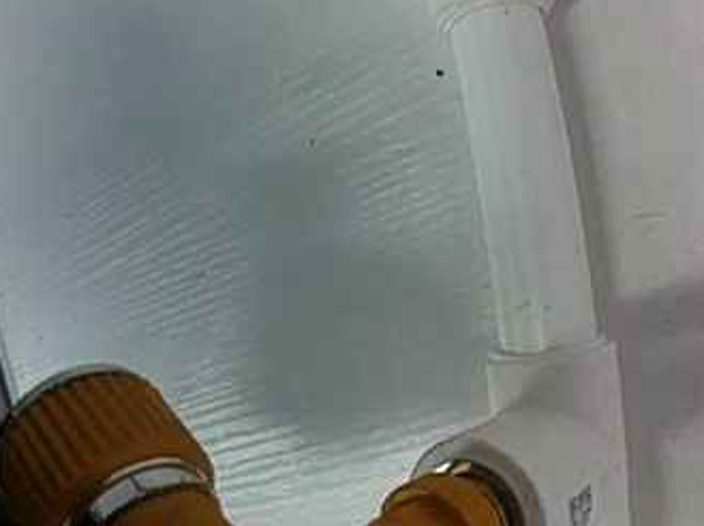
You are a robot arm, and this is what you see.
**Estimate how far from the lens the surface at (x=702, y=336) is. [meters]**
0.184 meters

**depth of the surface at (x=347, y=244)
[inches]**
8.7 inches

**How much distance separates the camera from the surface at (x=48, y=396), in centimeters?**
12.3 centimeters

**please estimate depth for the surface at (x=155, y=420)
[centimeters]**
12.3 centimeters

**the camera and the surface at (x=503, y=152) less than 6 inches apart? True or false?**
False

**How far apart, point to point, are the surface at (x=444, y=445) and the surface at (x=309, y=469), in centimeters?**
8.0 centimeters

